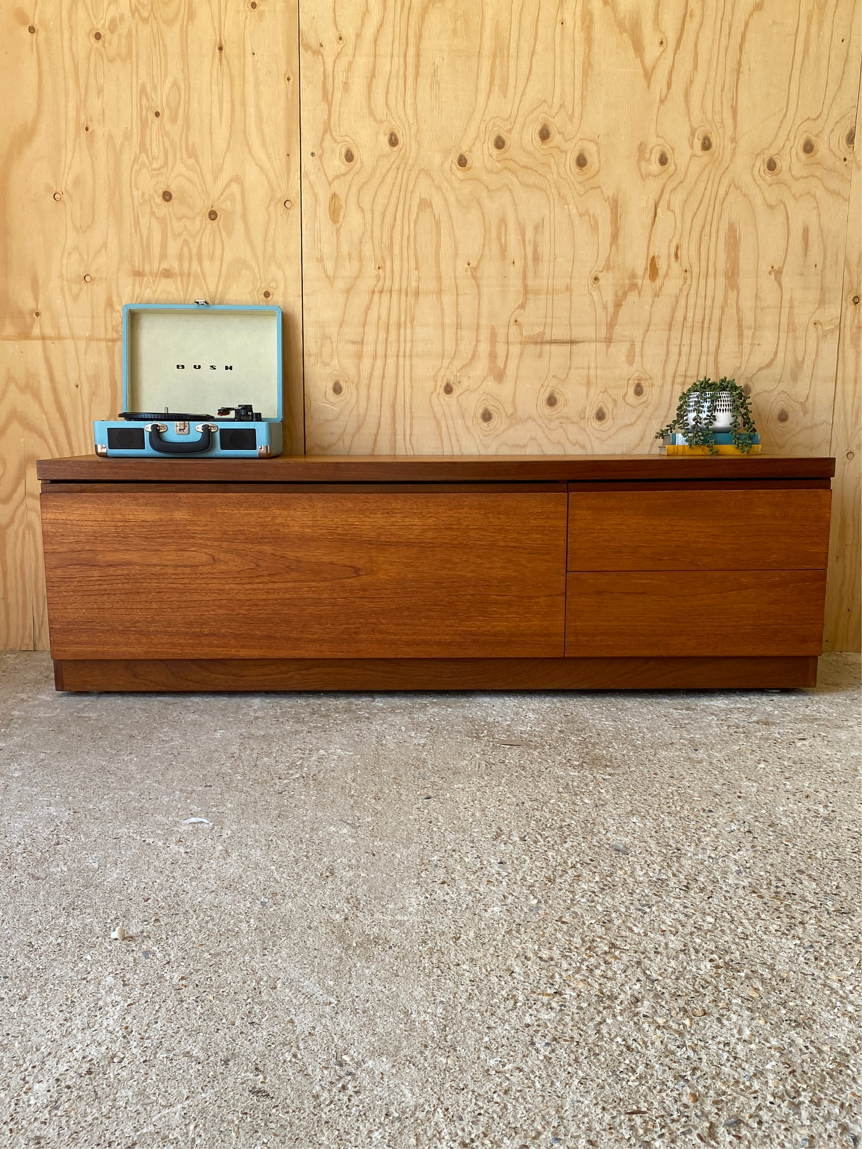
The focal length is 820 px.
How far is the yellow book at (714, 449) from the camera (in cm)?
228.3
